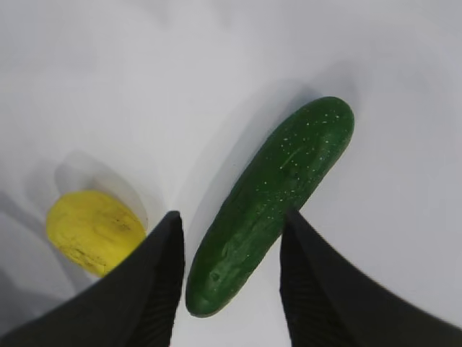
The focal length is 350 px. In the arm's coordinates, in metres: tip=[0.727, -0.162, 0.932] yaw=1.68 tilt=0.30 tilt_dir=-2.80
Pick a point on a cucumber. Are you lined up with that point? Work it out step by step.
Cucumber: pixel (271, 206)
Spot straight below the gripper: (238, 174)
Error right in the image ~ 0.020 m
Error up in the image ~ -0.016 m
Image right, in the arm's axes = (cos(yaw), sin(yaw)) = (cos(1.68), sin(1.68)) = (-0.109, 0.994)
Image up, in the arm's axes = (-sin(yaw), cos(yaw)) = (-0.994, -0.109)
Move = error right * image right + error up * image up = 0.020 * (-0.109, 0.994) + (-0.016) * (-0.994, -0.109) = (0.014, 0.022) m
Target = tip + move = (0.727, -0.162) + (0.014, 0.022) = (0.741, -0.140) m
Length of the move = sqrt(0.014**2 + 0.022**2) = 0.026 m
Lined up (within 0.02 m)? 0.026 >= 0.02, so no
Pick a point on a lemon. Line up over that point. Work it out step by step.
Lemon: pixel (92, 230)
Spot straight below the gripper: (238, 174)
Error right in the image ~ -0.091 m
Error up in the image ~ -0.032 m
Image right, in the arm's axes = (cos(yaw), sin(yaw)) = (cos(1.68), sin(1.68)) = (-0.109, 0.994)
Image up, in the arm's axes = (-sin(yaw), cos(yaw)) = (-0.994, -0.109)
Move = error right * image right + error up * image up = -0.091 * (-0.109, 0.994) + (-0.032) * (-0.994, -0.109) = (0.042, -0.087) m
Target = tip + move = (0.727, -0.162) + (0.042, -0.087) = (0.769, -0.249) m
Length of the move = sqrt(0.042**2 + (-0.087)**2) = 0.097 m
Lined up to begin with (within 0.02 m)? 0.097 >= 0.02, so no
